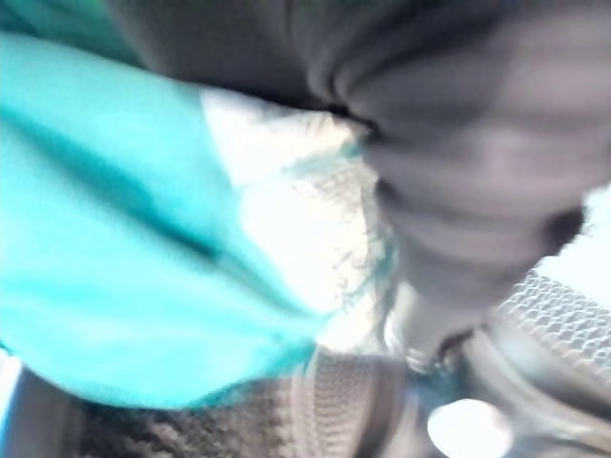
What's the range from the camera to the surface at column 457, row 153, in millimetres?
81 millimetres
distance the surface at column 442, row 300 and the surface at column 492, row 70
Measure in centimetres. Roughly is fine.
5 centimetres
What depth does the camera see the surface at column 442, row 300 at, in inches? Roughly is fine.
3 inches
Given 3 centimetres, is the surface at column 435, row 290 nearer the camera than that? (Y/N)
N
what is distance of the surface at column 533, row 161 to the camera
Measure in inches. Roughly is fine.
3 inches
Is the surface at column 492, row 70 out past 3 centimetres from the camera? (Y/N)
Y
